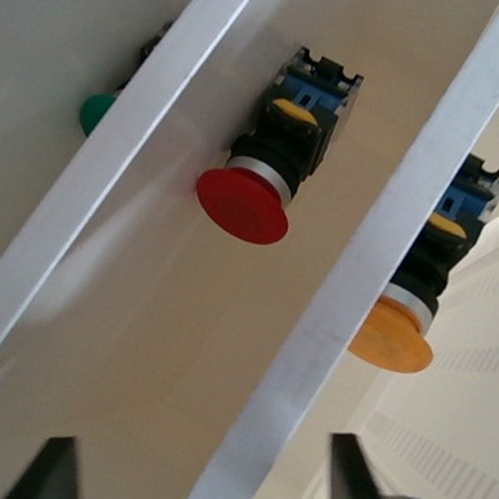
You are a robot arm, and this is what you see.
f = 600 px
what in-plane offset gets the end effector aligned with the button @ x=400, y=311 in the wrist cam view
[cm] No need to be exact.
right 7 centimetres / up 3 centimetres
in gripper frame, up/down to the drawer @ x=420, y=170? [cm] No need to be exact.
up 8 centimetres
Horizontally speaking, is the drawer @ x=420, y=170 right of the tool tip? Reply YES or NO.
YES
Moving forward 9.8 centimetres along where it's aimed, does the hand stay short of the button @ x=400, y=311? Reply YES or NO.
NO
